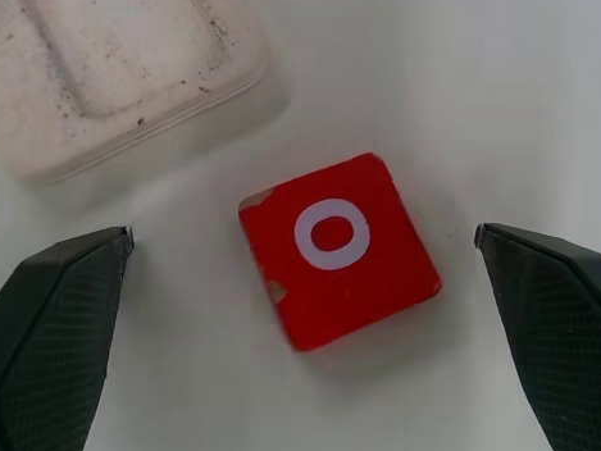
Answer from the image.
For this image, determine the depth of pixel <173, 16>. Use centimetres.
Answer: 10.9 centimetres from the camera.
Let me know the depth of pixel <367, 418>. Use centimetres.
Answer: Pixel <367, 418> sits about 10.1 centimetres away.
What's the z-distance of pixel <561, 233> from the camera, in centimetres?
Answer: It's about 11.5 centimetres away.
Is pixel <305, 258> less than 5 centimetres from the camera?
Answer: no
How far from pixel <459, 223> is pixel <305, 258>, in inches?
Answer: It's about 1.5 inches.
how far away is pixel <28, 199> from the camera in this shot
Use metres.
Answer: Somewhere near 0.106 metres.
